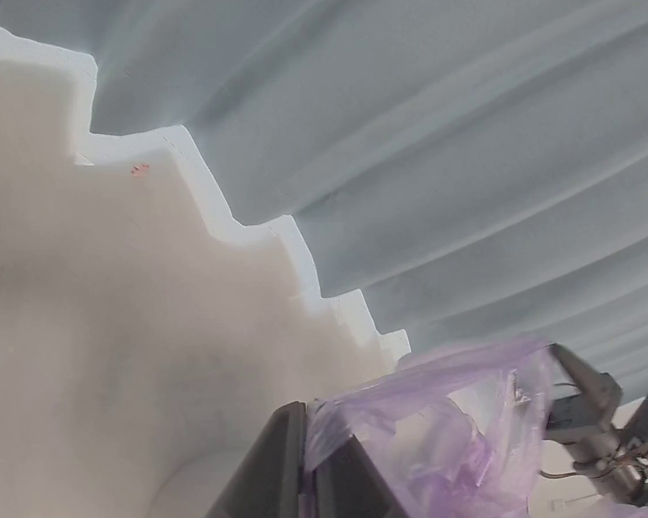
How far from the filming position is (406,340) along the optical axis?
2.312 feet

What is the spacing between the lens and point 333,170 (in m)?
0.328

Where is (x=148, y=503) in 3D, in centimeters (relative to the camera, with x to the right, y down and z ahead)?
(-14.8, 21.6, 18.8)

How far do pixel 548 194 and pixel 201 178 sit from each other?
0.452m

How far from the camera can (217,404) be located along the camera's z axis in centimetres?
28.9

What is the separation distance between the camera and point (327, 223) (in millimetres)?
476

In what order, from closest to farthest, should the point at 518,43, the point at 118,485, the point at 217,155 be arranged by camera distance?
the point at 118,485, the point at 518,43, the point at 217,155

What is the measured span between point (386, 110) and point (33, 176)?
351 mm

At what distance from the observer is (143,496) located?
0.616ft

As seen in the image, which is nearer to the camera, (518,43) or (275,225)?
(518,43)

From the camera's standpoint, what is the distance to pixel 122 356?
22.7 centimetres

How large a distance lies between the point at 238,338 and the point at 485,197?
35.8cm

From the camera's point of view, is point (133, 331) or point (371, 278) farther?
point (371, 278)

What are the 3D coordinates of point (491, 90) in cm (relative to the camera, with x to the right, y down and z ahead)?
(21.2, -20.7, 31.5)

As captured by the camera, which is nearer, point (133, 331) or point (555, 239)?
point (133, 331)

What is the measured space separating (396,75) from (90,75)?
14.51 inches

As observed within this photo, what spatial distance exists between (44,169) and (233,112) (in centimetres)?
22.3

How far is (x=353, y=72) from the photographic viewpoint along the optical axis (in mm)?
272

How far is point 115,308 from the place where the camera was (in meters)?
0.239

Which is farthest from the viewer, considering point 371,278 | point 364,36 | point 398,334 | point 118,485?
point 398,334

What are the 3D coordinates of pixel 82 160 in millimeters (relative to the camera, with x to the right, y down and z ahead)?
(-257, -106, 252)

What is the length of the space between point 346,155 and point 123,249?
25.3cm

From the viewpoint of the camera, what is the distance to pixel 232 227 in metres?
0.411
